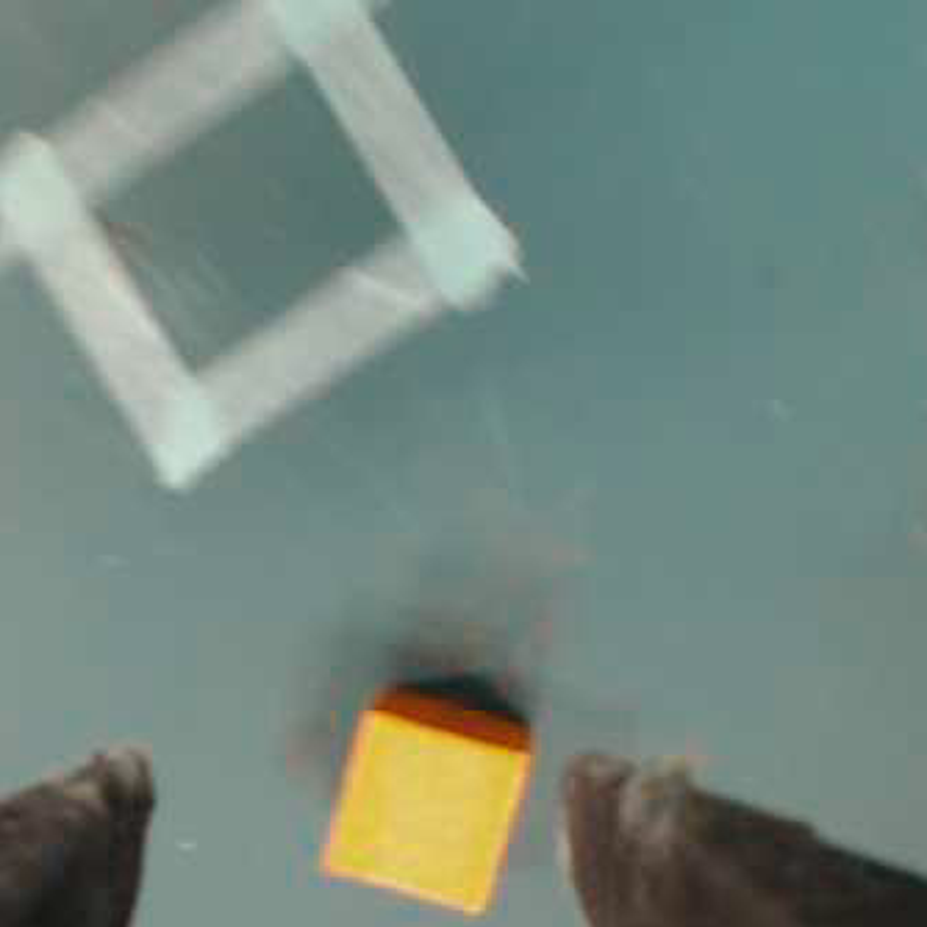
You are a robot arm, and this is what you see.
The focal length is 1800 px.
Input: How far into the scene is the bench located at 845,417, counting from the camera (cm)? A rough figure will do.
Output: 28 cm
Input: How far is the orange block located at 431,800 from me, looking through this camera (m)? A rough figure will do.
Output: 0.28 m
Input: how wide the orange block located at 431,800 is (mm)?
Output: 27 mm
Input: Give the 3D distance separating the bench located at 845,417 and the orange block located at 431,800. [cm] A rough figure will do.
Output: 9 cm
